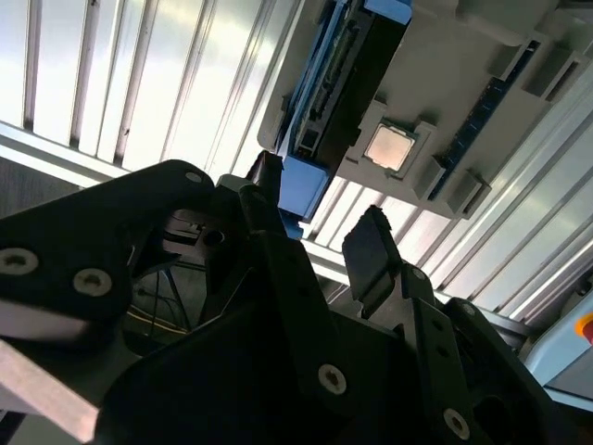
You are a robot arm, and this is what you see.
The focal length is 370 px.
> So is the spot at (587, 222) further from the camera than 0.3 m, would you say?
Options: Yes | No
Yes
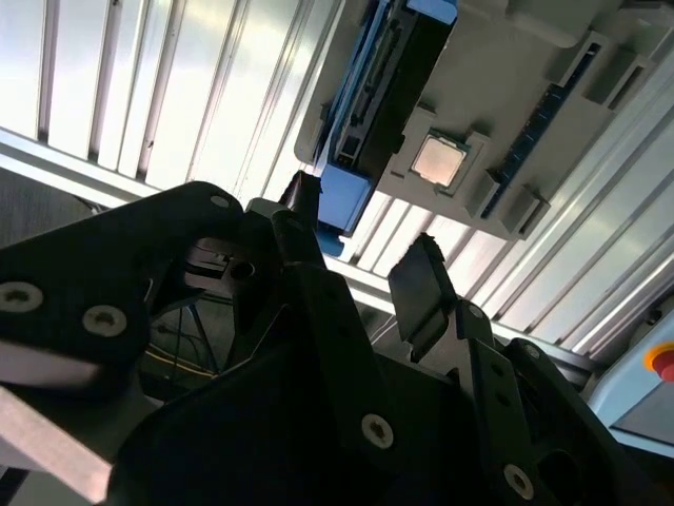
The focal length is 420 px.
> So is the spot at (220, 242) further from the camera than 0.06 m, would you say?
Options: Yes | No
Yes
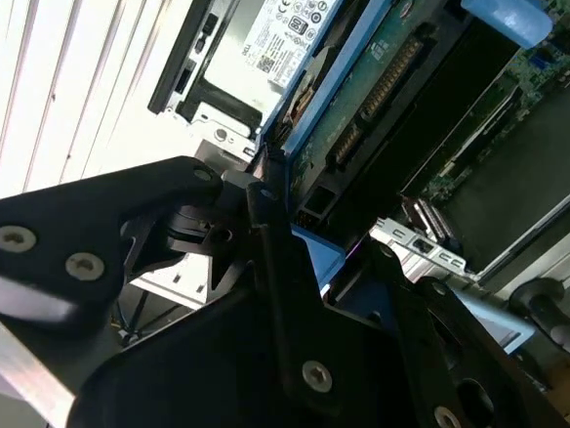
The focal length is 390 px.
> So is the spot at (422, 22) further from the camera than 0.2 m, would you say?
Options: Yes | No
No
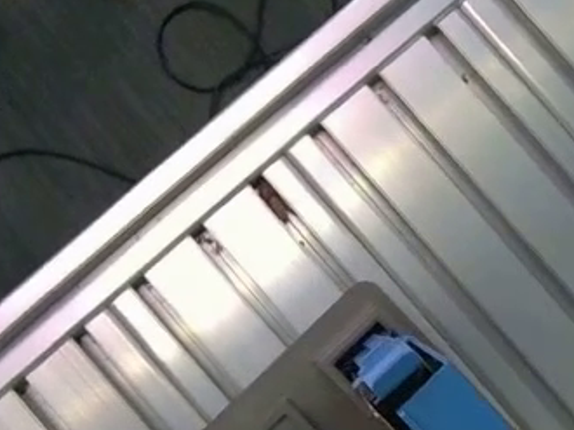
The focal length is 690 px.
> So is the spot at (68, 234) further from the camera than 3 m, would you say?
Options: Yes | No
No
